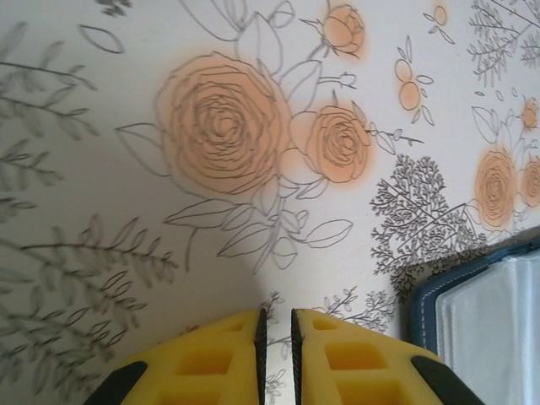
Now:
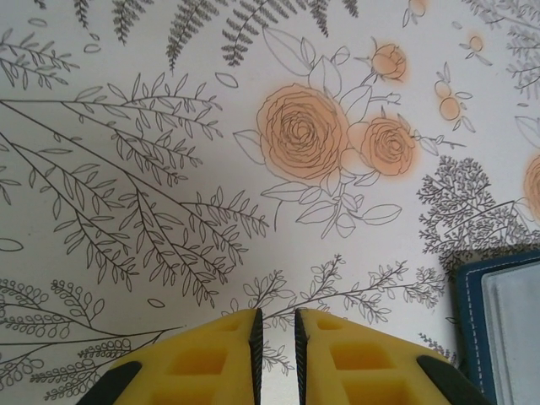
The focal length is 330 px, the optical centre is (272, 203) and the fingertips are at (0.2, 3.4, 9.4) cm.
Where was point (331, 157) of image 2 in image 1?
[266, 161]
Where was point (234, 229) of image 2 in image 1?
[123, 277]
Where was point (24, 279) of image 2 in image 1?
out of view
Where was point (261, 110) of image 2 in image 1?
[162, 91]
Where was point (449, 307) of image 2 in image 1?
[398, 332]
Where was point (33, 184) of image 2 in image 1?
out of view
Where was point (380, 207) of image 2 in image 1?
[328, 225]
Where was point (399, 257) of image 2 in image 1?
[348, 284]
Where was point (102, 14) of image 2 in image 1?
out of view
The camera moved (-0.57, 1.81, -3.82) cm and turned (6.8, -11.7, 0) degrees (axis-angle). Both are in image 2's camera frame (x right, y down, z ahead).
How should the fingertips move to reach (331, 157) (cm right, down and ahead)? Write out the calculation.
Same point in image 1: (266, 161)
Lens distortion: small
With the camera's turn undone = (266, 161) rotated by (-6.8, 11.7, 0) degrees = (334, 200)
Disparity in y = 200 - 157 = 43 px
Pixels from centre = 200 - 203 = -3 px
Depth = (focal length · move down - pixels from centre · move ahead) / disparity = (330 · 1.81 - (-3) · (-3.82)) / 43 = (597.3 - 11.46) / 43 = 585.84 / 43 = 13.6 cm
Right of the camera = (x - centre x) · depth / focal length = (331 - 272) · 13.6 / 330 = 2.4 cm
Down from the camera = (y - centre y) · depth / focal length = (157 - 203) · 13.6 / 330 = -1.9 cm
Offset = (right, down, depth) - fingertips = (2.4, -1.9, 13.6) - (0.2, 3.4, 9.4) = (2.2, -5.3, 4.2) cm
Between the fingers? no
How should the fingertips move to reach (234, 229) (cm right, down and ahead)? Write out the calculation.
Same point in image 1: (123, 277)
Lens distortion: small
With the camera's turn undone = (123, 277) rotated by (-6.8, 11.7, 0) degrees = (195, 313)
Disparity in y = 313 - 229 = 84 px
Pixels from centre = 313 - 203 = 110 px
Depth = (focal length · move down - pixels from centre · move ahead) / disparity = (330 · 1.81 - 110 · (-3.82)) / 84 = (597.3 - (-420.2)) / 84 = 1017.5 / 84 = 12.1 cm
Right of the camera = (x - centre x) · depth / focal length = (234 - 272) · 12.1 / 330 = -1.4 cm
Down from the camera = (y - centre y) · depth / focal length = (229 - 203) · 12.1 / 330 = 1.0 cm
Offset = (right, down, depth) - fingertips = (-1.4, 1.0, 12.1) - (0.2, 3.4, 9.4) = (-1.6, -2.4, 2.7) cm
Between the fingers? no
